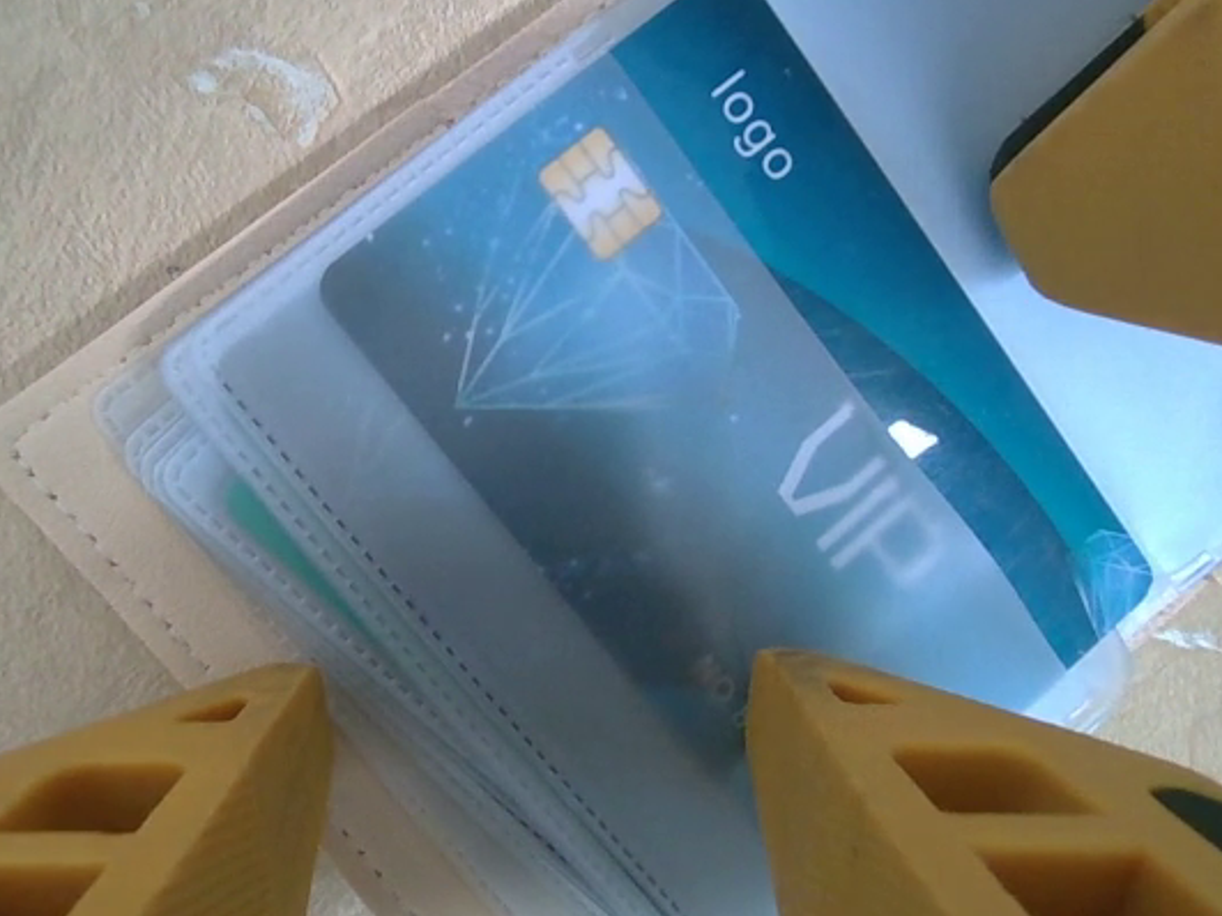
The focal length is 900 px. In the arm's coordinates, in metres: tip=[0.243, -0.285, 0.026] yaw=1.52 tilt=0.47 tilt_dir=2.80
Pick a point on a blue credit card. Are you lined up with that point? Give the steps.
Blue credit card: pixel (615, 314)
Going straight down, the gripper lands at: (522, 674)
Error right in the image ≈ 0.010 m
Error up in the image ≈ 0.041 m
Image right, in the arm's axes = (cos(yaw), sin(yaw)) = (cos(1.52), sin(1.52)) = (0.051, 0.999)
Image up, in the arm's axes = (-sin(yaw), cos(yaw)) = (-0.999, 0.051)
Move = error right × image right + error up × image up = 0.010 × (0.051, 0.999) + 0.041 × (-0.999, 0.051) = (-0.040, 0.012) m
Goal = tip + move = (0.243, -0.285) + (-0.040, 0.012) = (0.203, -0.273) m
Length of the move = √((-0.040)² + 0.012²) = 0.042 m
Lined up (within 0.02 m)? 0.042 ≥ 0.02, so no
